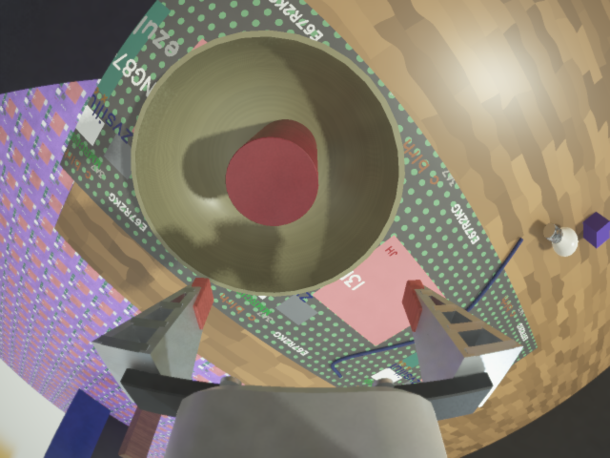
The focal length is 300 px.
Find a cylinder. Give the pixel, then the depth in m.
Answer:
(274,174), 0.116 m

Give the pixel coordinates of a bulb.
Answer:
(561, 239)

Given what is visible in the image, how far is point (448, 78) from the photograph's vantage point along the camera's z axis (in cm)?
15.3

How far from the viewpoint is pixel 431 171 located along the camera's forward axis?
0.181 meters

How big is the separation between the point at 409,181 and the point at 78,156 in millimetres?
249

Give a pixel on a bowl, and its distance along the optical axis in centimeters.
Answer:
(227, 115), 16.5 centimeters

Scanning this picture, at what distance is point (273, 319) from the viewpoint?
0.805 feet

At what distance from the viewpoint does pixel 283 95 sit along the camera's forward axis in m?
0.158

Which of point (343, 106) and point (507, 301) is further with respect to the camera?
point (507, 301)

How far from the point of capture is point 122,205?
199mm

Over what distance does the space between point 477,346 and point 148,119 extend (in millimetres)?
167

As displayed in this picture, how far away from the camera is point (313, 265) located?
0.590 feet

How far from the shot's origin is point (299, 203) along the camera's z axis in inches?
4.80

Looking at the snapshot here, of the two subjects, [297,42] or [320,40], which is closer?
[297,42]

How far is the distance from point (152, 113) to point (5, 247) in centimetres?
211.8

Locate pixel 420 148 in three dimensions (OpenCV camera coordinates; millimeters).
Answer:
(74, -52, 175)

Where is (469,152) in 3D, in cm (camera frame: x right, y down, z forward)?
(11.1, -5.2, 17.4)

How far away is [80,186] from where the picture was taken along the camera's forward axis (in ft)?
0.631

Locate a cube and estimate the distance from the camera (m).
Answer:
(596, 229), 0.175 m

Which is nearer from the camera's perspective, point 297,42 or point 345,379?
point 297,42

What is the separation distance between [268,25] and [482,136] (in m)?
0.154
